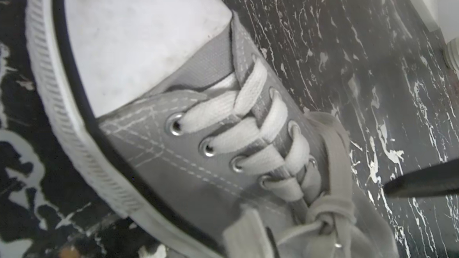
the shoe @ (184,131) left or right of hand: left
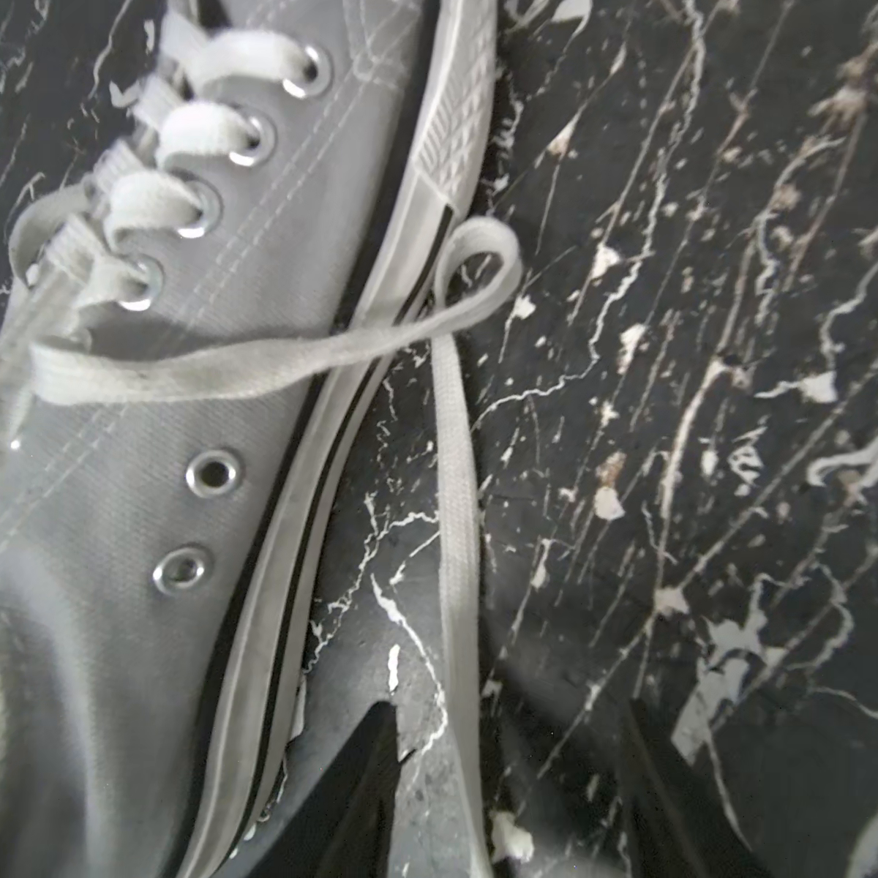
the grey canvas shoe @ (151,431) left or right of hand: left
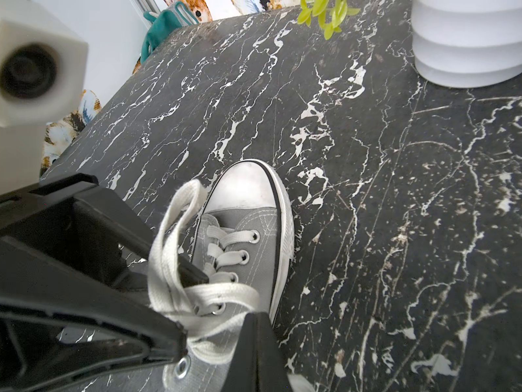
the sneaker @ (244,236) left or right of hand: left
